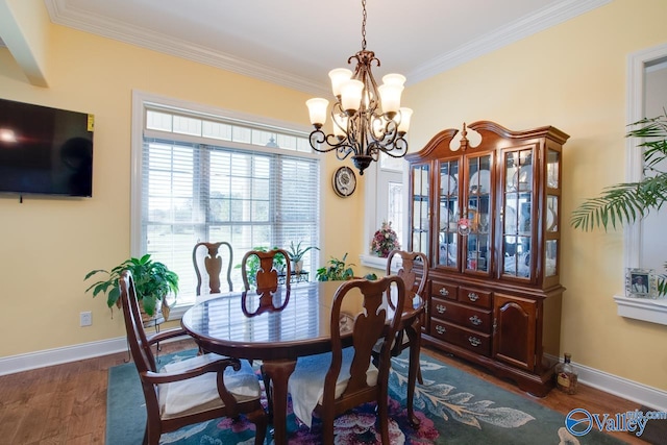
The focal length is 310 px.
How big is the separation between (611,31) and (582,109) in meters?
0.59

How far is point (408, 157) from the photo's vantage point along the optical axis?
133 inches

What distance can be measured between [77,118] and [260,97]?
1.82 m

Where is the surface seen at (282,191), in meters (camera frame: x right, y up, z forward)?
(-0.67, 0.41, 4.04)

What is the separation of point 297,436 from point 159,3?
11.3 ft

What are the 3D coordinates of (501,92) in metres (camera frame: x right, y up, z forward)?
(1.69, 1.31, 3.09)

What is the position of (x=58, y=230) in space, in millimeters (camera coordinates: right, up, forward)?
(-2437, -74, 2723)

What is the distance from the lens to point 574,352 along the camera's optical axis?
2564 millimetres

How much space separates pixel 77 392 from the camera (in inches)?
91.4

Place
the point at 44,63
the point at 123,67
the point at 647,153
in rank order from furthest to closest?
the point at 123,67 → the point at 44,63 → the point at 647,153

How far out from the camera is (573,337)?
2572 millimetres

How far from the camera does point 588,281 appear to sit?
8.21 feet

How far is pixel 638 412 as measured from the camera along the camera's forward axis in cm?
212

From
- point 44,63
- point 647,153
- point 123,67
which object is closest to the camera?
point 647,153

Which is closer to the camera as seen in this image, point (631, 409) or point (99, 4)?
point (631, 409)

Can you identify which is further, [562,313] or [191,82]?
[191,82]

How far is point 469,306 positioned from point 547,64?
2.29 metres

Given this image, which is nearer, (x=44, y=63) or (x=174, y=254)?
(x=44, y=63)

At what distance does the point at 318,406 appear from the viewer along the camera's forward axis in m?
1.56

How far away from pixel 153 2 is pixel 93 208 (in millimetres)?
1885

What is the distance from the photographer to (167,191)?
10.7 ft

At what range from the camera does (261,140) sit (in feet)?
12.7

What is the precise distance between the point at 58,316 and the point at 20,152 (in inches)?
56.6
